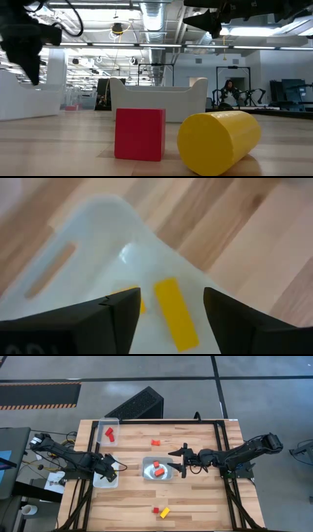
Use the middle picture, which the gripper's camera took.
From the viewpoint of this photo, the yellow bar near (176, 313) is 7.1 inches away.
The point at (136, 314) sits 3.7 inches from the camera.
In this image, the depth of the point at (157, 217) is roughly 7.3 inches.
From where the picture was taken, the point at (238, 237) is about 7.5 inches away.
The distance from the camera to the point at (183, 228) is 7.4 inches.
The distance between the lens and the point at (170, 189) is 7.3 inches.
